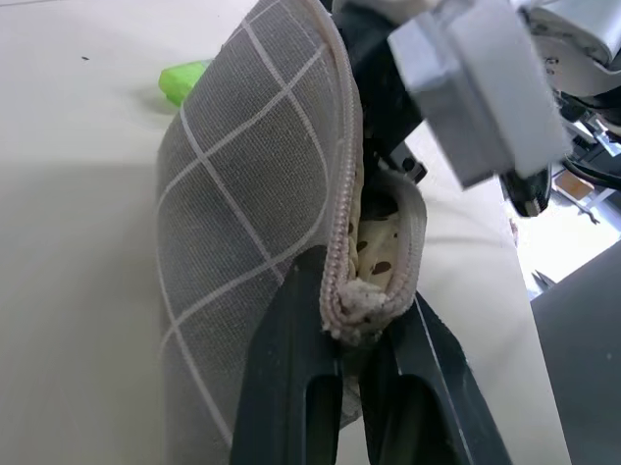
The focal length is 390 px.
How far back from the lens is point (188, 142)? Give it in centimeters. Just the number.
12
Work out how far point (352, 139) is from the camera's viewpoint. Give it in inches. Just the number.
3
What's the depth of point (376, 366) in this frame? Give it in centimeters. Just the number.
6
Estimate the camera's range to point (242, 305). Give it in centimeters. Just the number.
10
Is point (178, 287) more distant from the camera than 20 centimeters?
no
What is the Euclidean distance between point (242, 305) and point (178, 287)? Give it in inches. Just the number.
1
